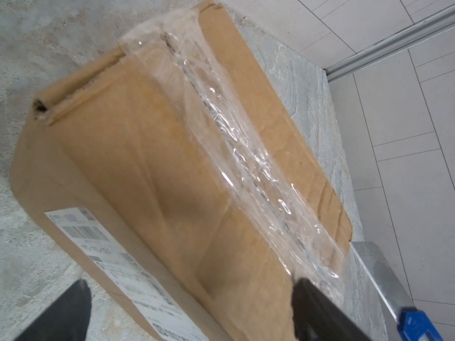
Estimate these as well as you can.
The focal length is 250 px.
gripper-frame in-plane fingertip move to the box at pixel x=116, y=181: 25 millimeters to the left, then 39 millimeters up.
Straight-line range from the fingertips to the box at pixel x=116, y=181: 48 millimeters.
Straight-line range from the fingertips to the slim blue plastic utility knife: 185 millimeters.
